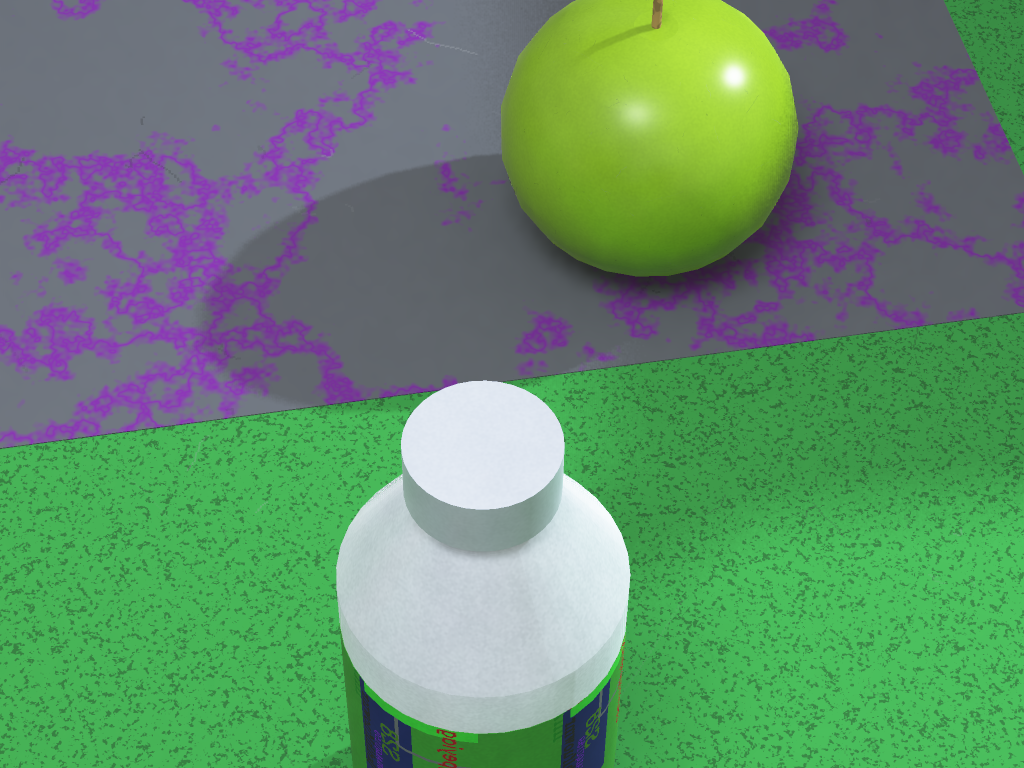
Q: checking depth order, pixel column 790, row 327 or pixel column 507, row 740 nearer the camera?
[a] pixel column 790, row 327
[b] pixel column 507, row 740
A: [b]
Q: which one is more distant the bottle seen at column 483, row 597 or pixel column 388, row 433
[a] pixel column 388, row 433
[b] the bottle seen at column 483, row 597
A: [a]
Q: Let me know the depth of pixel column 979, row 735.
[a] 520 mm
[b] 324 mm
A: [a]
